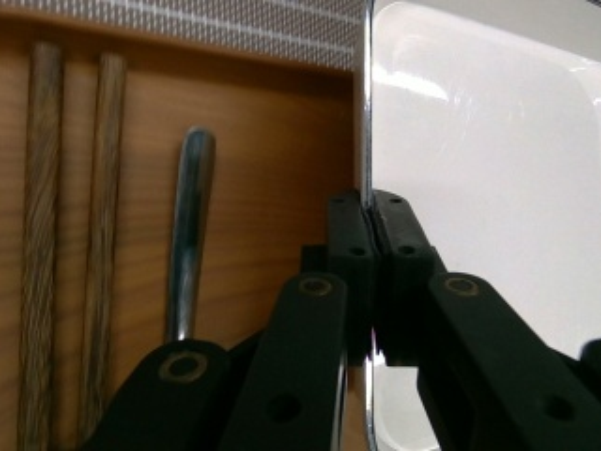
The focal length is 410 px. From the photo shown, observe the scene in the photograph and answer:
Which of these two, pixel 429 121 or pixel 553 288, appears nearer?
pixel 429 121

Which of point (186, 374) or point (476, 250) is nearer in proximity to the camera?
point (186, 374)

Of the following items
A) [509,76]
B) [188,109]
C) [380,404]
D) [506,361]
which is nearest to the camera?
[506,361]

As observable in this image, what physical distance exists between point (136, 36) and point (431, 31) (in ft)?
0.302

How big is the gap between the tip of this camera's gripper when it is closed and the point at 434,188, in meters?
0.035

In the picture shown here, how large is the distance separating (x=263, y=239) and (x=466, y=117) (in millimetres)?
83

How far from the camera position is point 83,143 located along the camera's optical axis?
0.375 feet

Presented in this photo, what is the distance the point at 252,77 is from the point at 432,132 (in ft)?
0.203

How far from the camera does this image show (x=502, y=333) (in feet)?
0.193

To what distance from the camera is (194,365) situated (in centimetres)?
6.1

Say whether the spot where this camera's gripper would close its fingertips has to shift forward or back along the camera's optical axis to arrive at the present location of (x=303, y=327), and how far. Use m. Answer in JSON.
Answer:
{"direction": "back", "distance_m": 0.049}

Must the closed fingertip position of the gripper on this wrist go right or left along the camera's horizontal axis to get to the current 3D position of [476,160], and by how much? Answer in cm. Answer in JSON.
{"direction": "right", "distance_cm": 4.3}

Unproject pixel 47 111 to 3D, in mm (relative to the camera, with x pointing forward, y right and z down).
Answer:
(110, -64, -29)

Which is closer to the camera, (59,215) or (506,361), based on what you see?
(506,361)

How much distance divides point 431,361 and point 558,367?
25 mm

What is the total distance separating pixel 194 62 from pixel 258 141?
3.0cm

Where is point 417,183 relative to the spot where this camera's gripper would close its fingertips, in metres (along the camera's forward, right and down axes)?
(0.018, 0.018, -0.016)

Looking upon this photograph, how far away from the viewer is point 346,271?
3.03 inches

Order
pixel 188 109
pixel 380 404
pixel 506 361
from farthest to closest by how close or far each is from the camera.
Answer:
pixel 188 109 > pixel 380 404 > pixel 506 361

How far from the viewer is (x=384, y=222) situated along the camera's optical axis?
8.8cm

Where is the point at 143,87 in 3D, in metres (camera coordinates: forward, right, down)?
(0.122, -0.045, -0.040)

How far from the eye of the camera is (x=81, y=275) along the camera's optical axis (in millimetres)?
113

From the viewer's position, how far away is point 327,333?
0.197ft

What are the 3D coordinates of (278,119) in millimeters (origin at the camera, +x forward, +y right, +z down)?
(140, -7, -36)

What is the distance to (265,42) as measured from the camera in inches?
5.62

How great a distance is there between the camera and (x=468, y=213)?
0.451 ft
